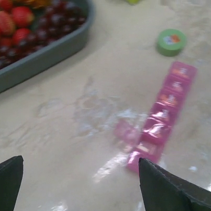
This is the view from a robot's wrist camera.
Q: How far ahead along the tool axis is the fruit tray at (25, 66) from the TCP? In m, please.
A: 0.225
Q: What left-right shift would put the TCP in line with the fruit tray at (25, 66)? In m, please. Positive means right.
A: -0.101
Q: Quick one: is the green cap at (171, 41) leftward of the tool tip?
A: no
